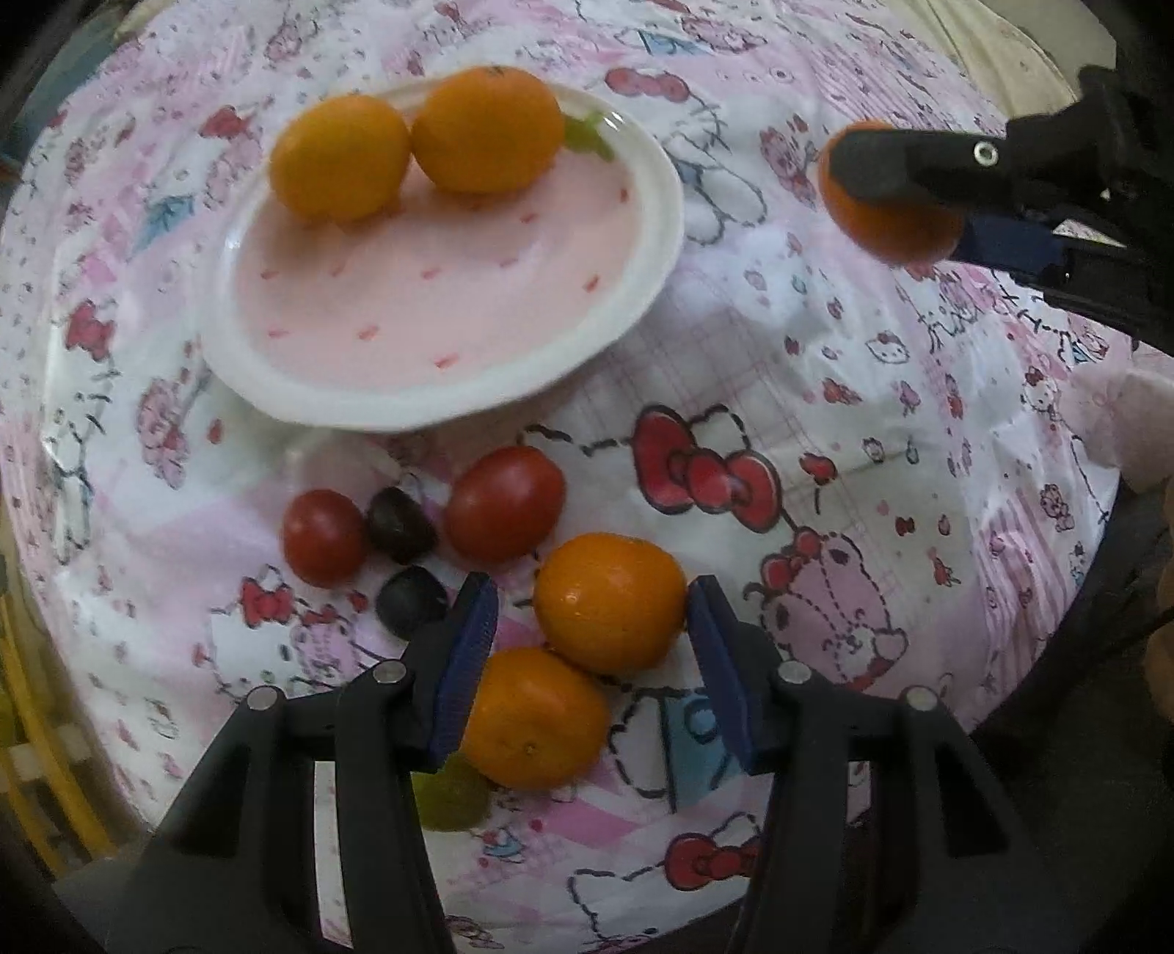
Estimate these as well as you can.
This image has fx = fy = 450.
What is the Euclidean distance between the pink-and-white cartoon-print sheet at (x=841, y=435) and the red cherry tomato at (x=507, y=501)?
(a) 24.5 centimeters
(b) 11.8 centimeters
b
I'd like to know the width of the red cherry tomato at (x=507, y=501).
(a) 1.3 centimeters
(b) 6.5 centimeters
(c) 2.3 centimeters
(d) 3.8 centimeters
d
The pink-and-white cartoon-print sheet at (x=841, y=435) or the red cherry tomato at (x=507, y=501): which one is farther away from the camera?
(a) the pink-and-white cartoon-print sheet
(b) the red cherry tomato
a
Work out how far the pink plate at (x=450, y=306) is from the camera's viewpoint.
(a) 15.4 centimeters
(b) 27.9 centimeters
a
